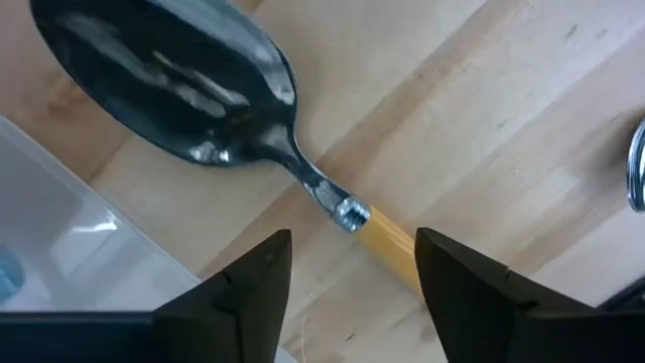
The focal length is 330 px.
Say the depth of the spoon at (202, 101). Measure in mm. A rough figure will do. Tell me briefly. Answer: Approximately 81 mm.
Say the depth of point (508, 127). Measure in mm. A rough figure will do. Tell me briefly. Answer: Approximately 116 mm.
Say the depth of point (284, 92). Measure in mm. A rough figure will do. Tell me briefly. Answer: Approximately 88 mm.
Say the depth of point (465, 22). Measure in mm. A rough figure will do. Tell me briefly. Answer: Approximately 96 mm.
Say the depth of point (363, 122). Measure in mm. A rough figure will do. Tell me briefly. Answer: Approximately 105 mm.
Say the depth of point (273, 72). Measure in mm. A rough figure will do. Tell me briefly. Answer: Approximately 84 mm.
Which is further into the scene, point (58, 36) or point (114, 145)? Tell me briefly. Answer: Point (114, 145), I'd say.
